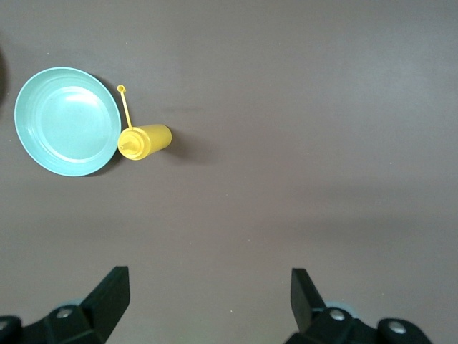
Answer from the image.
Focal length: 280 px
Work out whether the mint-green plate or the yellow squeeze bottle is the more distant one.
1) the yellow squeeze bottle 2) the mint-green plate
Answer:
2)
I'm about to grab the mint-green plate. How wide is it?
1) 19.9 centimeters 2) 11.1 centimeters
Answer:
1)
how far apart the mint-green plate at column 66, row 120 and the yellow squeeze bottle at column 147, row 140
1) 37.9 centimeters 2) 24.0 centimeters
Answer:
2)
